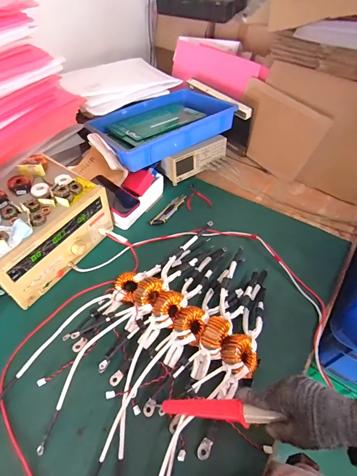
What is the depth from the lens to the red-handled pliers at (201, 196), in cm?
92.7
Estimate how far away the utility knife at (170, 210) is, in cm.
88.2
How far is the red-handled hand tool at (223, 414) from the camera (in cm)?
43.6
